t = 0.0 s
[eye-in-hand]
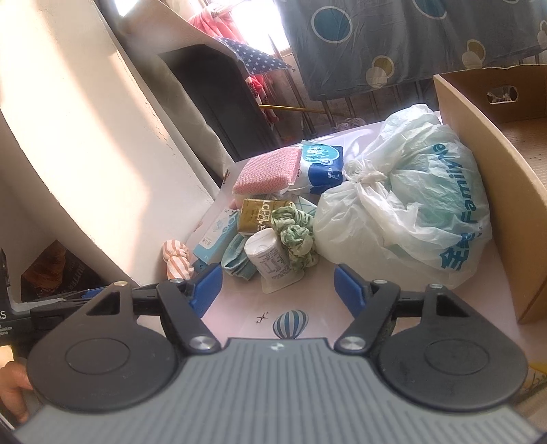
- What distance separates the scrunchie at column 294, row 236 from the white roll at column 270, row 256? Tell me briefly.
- roughly 4.1 cm
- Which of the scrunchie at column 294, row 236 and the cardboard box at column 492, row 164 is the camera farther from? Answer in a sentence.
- The scrunchie is deeper.
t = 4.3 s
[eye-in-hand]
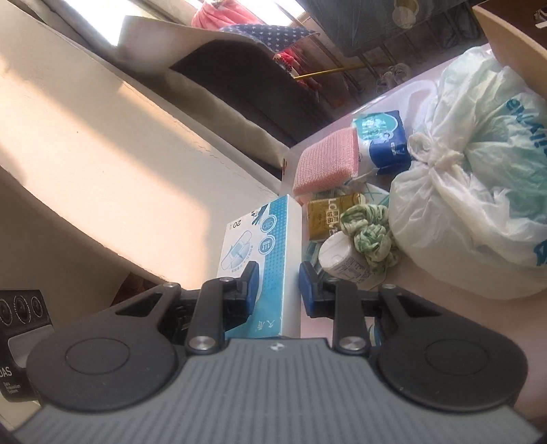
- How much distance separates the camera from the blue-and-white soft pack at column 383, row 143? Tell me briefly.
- Looks like 32.3 cm.
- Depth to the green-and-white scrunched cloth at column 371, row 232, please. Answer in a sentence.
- It's 25.6 cm away.
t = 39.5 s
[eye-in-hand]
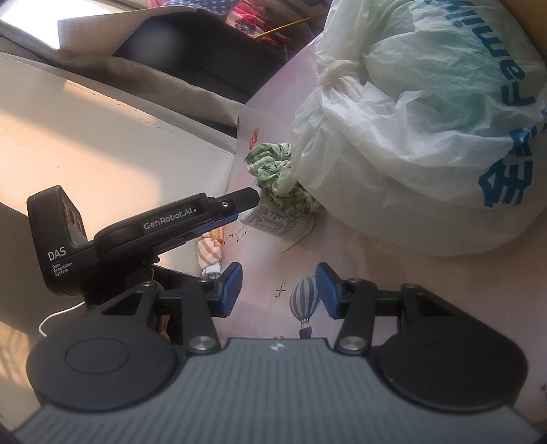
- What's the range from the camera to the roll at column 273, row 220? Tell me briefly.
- Depth: 25.1 cm.
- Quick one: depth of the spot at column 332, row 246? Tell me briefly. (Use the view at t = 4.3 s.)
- Depth: 29.6 cm.
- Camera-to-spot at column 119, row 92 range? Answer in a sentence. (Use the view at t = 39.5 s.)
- The camera is 43.4 cm from the spot at column 119, row 92.
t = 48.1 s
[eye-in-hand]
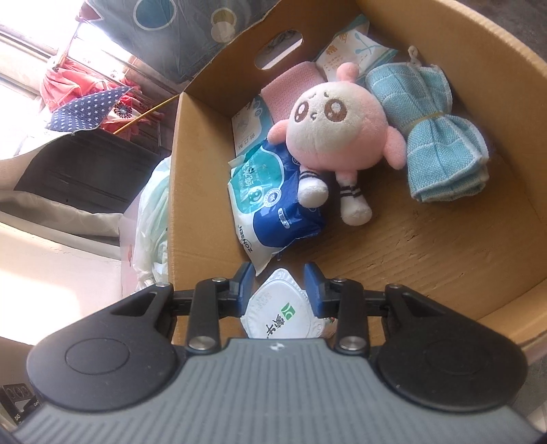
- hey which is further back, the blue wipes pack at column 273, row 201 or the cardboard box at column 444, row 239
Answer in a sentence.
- The farther one is the blue wipes pack.
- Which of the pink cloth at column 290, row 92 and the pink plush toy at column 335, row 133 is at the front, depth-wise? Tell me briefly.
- Should be the pink plush toy.
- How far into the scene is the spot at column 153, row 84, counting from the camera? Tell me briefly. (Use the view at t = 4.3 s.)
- Estimated at 47.2 cm.
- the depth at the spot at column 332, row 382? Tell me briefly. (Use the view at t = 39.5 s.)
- Estimated at 4.4 cm.
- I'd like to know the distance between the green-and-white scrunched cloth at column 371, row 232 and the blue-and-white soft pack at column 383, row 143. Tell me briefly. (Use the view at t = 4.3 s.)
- About 14.1 cm, straight-line.
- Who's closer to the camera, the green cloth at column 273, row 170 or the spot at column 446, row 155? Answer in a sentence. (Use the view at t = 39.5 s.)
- Pretty sure it's the spot at column 446, row 155.
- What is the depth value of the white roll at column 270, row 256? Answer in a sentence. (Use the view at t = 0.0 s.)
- I'd say 30.9 cm.
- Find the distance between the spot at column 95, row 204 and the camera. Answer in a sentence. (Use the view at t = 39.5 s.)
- It's about 37.6 cm away.
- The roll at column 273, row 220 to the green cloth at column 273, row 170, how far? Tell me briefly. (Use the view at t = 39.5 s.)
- approx 4.8 cm
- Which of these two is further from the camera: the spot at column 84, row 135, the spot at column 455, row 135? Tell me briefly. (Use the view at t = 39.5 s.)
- The spot at column 84, row 135, I'd say.
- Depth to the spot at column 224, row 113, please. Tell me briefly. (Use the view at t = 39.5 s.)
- Roughly 57.1 cm from the viewpoint.
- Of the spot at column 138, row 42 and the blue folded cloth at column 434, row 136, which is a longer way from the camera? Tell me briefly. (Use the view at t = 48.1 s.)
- the spot at column 138, row 42
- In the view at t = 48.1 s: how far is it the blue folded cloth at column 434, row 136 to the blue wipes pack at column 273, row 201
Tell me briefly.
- Looks like 15.1 cm.
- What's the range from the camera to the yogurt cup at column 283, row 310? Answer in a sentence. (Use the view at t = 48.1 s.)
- It's about 17.6 cm away.
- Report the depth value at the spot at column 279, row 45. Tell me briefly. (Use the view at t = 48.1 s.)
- Maybe 31.0 cm.
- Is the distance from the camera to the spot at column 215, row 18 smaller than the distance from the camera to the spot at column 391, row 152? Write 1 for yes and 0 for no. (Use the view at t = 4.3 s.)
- 0
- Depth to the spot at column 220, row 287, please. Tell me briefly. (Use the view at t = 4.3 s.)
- Depth: 9.1 cm.
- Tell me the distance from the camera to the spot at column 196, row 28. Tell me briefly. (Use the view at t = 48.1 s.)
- Close to 99.1 cm.
